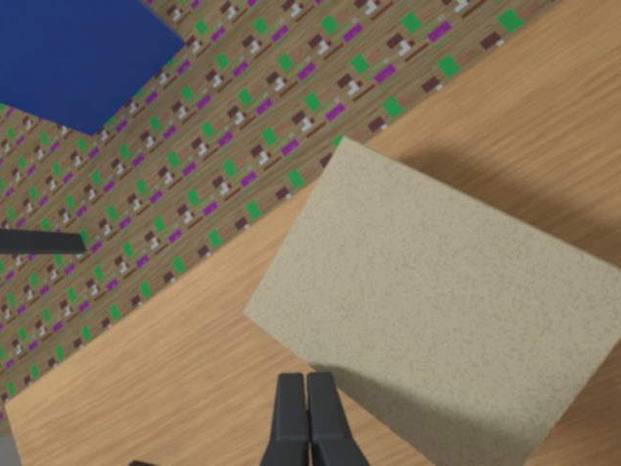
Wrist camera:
Can you see whether the box at x=441, y=310 or the point at x=89, y=130 is farther from the camera? Answer: The point at x=89, y=130
How far is the point at x=610, y=81 from where the picture was taken? Answer: About 161 mm
Farther one, the point at x=149, y=432 or the point at x=383, y=347? Answer: The point at x=149, y=432
the point at x=373, y=198 further than 60 mm from cam Answer: Yes
what is distance of the point at x=490, y=93 to the camera Answer: About 175 mm
